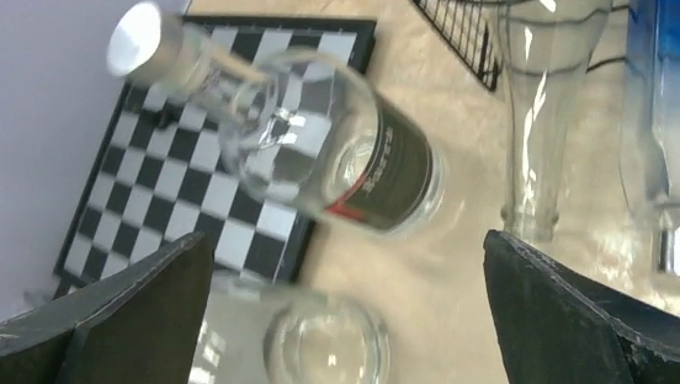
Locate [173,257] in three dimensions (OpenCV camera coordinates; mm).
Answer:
(-35, 14, 114)

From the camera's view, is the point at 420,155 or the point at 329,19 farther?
the point at 329,19

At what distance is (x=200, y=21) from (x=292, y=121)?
350 millimetres

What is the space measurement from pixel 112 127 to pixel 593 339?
1.976ft

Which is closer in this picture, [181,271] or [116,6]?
[181,271]

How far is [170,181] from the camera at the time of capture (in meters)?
0.52

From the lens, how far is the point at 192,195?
1.639 feet

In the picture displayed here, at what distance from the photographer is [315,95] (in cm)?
27.3

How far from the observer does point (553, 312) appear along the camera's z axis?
0.336 ft

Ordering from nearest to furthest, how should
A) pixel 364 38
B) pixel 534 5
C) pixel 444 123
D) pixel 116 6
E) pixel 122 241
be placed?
pixel 534 5 < pixel 444 123 < pixel 364 38 < pixel 122 241 < pixel 116 6

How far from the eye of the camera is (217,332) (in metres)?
0.27

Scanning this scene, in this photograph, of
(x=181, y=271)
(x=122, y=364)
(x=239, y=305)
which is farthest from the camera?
(x=239, y=305)

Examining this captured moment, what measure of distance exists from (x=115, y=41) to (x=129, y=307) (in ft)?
0.54

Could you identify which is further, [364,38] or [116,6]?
[116,6]

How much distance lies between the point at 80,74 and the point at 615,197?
1.787 ft

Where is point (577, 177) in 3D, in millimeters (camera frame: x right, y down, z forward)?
(153, -9, 343)

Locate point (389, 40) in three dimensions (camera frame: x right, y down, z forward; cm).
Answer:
(4.2, -12.9, 45.0)

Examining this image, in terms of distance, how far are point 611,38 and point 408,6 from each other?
16.6 cm

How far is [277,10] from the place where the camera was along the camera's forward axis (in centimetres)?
53.3

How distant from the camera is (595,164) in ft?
1.11

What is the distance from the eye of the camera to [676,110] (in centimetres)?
26.6

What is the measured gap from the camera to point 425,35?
431 mm

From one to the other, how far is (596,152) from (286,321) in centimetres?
22.2
